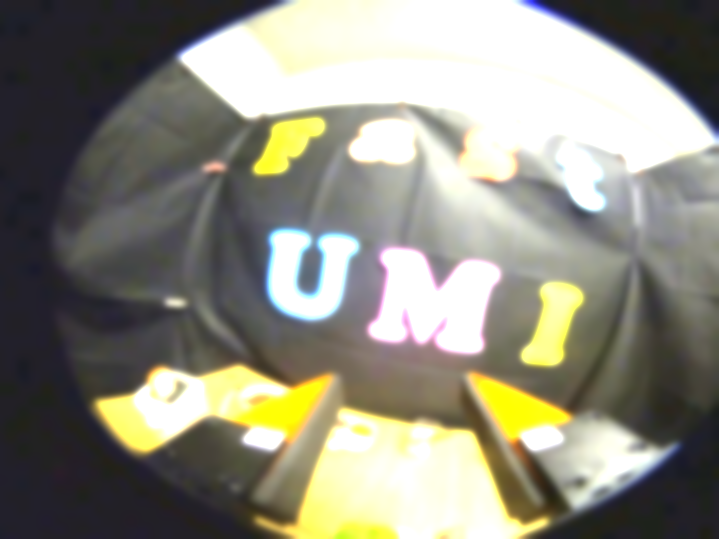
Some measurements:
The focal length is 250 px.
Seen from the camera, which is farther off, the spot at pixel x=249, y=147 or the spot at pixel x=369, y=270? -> the spot at pixel x=249, y=147
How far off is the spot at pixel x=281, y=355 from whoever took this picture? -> 33.0 inches
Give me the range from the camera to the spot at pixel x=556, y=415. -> 2.5 inches
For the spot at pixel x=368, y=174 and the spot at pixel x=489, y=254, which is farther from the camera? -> the spot at pixel x=368, y=174
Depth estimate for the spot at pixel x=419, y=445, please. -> 18.7 inches
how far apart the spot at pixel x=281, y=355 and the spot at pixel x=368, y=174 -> 31.6 inches
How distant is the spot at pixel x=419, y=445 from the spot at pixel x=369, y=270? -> 23.8 inches
